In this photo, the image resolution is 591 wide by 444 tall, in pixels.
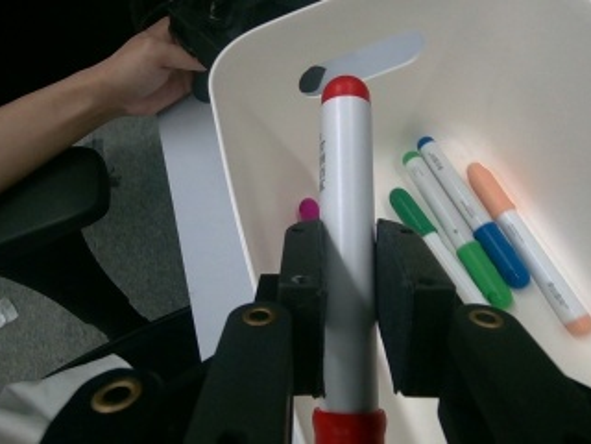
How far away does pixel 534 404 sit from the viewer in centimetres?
4.7

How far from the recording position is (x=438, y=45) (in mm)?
254

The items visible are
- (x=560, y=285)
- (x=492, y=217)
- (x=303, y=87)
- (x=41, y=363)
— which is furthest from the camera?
(x=41, y=363)

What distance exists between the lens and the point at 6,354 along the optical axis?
110.5 centimetres

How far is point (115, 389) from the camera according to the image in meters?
0.06

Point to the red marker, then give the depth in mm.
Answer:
[346,213], 96 mm

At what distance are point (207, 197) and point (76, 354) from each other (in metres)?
0.94

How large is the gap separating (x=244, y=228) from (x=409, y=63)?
6.88 inches

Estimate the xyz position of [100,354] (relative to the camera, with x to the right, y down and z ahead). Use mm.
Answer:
(-242, 165, 506)

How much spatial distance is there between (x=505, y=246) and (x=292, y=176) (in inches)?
6.11

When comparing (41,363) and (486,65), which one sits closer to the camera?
(486,65)

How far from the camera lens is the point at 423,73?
270 millimetres

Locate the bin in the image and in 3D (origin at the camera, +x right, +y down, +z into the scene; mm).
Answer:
(564, 119), at (153, -58, 222)

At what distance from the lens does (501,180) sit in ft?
0.95

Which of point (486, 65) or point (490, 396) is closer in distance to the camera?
point (490, 396)

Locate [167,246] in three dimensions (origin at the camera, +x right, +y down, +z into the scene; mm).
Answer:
(-373, 73, 1182)

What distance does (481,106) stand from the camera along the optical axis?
282 millimetres

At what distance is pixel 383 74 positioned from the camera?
0.27 meters

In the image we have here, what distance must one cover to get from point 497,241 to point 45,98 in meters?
0.38
